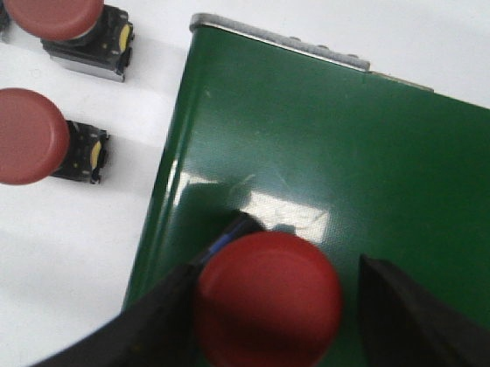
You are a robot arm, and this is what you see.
If I crop the image to keep only what lies right of the gripper, will the red button at pixel (33, 128) still be in the crop?
No

Would nudging the camera leftward bring the red cap at pixel (51, 19) closer to the middle of the view?
Yes

Would shifting the gripper to the left, as the camera sees it, shrink its sideways misalignment with the red button at pixel (33, 128)?
Yes

Which side of the frame, left or right, holds the red cap at pixel (51, 19)?
Left

